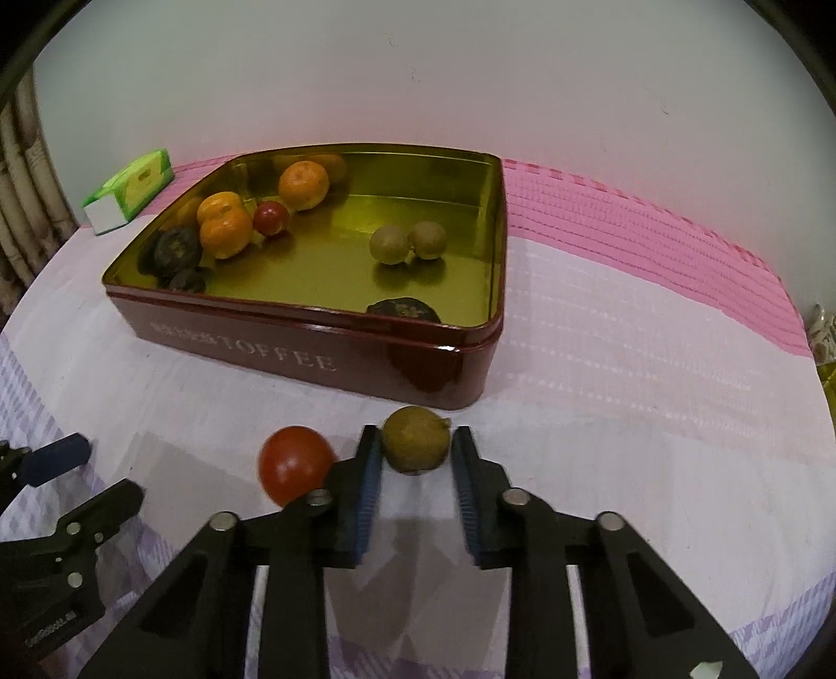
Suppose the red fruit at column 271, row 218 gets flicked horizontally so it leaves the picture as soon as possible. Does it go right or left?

left

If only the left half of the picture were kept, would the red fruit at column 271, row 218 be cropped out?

no

